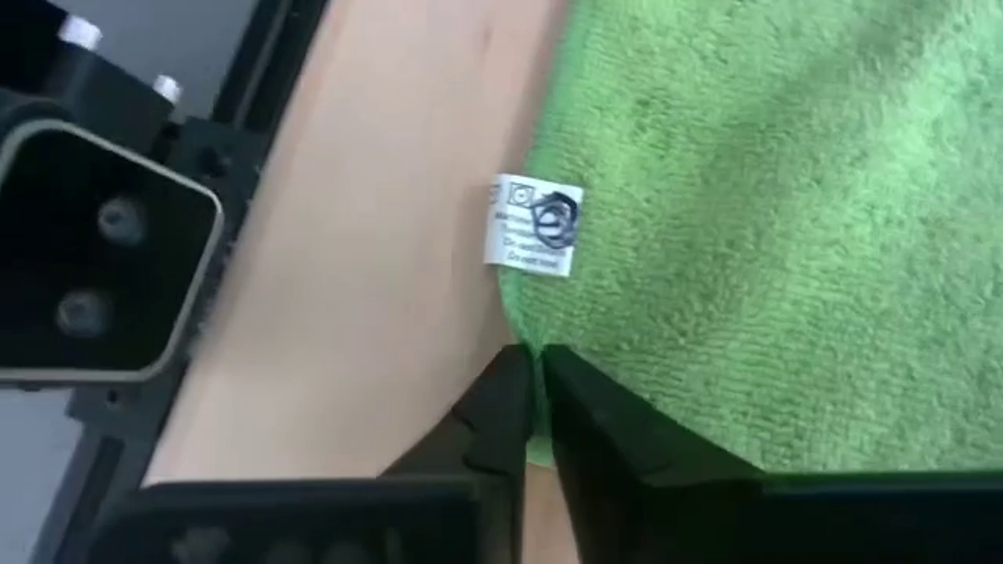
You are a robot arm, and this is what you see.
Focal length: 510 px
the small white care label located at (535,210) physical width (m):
0.018
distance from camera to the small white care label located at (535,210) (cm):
10.4
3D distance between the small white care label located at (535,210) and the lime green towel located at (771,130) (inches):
2.0
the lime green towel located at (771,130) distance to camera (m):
0.103
